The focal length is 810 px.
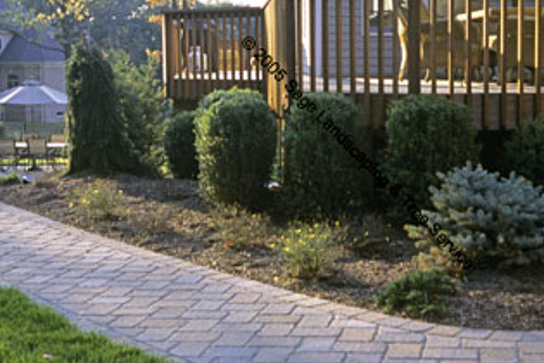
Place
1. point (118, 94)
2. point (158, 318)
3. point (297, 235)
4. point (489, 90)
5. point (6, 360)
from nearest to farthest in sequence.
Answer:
point (6, 360) < point (158, 318) < point (297, 235) < point (489, 90) < point (118, 94)

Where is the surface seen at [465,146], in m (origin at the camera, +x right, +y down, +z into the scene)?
(1.52, -0.28, 6.24)

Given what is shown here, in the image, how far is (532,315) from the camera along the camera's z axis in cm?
437

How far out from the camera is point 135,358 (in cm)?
385

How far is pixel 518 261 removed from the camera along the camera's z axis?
4.96 m

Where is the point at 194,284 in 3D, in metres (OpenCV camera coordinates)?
(-0.50, 0.67, 5.37)

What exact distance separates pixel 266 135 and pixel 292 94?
55cm

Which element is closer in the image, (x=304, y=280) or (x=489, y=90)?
(x=304, y=280)

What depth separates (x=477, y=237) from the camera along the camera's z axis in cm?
501

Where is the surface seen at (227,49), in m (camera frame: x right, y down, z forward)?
(-0.65, -1.96, 12.08)

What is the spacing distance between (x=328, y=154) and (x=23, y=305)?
2664 millimetres

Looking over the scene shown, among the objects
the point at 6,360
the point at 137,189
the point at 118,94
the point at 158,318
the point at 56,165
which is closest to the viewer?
the point at 6,360

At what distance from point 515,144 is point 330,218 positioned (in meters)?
1.64

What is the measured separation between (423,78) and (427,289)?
13.5 ft

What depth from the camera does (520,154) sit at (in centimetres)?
638

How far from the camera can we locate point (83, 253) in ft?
21.3

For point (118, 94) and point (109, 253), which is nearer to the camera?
point (109, 253)

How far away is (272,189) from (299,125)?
0.99m

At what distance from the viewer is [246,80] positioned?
1091cm

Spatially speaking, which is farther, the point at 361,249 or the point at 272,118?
the point at 272,118

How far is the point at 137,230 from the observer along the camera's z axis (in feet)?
23.9

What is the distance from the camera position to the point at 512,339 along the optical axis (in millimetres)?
4016

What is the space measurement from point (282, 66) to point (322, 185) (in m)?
1.32
